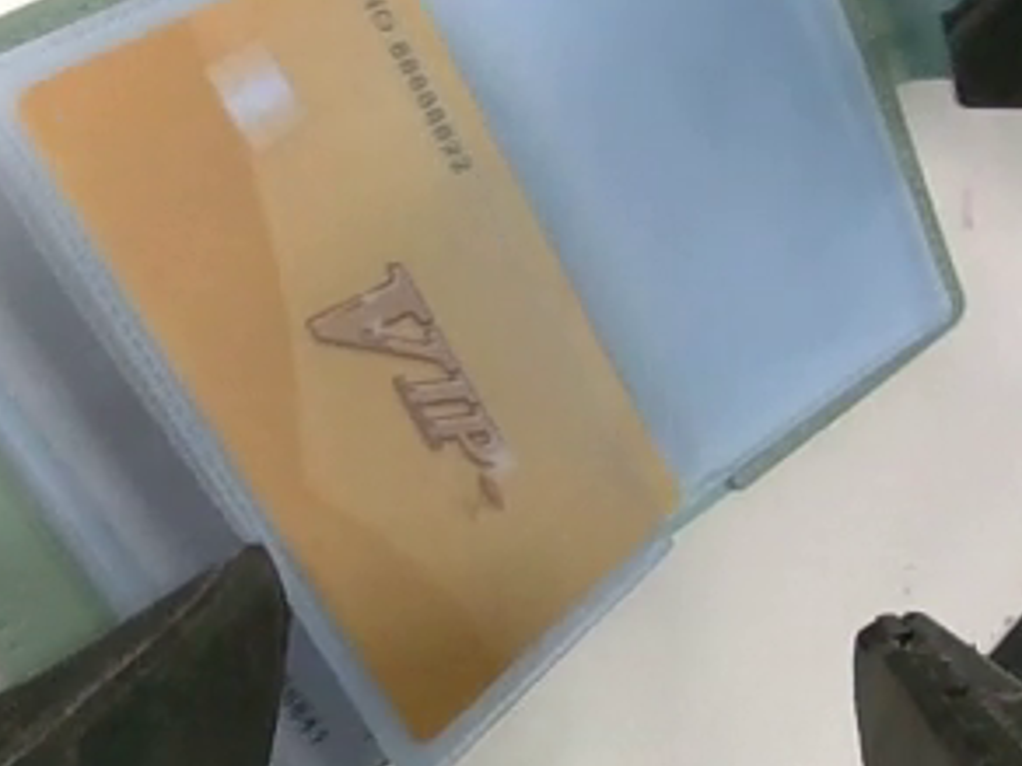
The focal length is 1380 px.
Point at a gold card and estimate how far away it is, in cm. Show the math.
Position in the image: (285, 176)
Edge pixels: (195, 10), (528, 645)
Apparent span = √((528 - 195)² + (645 - 10)²) = 717 px
Physical span ≈ 8.5 cm
Distance = focal length × physical span / apparent span = 1380 × 8.5 / 717 = 16.4 cm
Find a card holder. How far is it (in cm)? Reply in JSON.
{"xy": [659, 22], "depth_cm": 19.6}
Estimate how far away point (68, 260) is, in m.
0.15
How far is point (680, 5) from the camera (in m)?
0.20
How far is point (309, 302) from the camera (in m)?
0.16
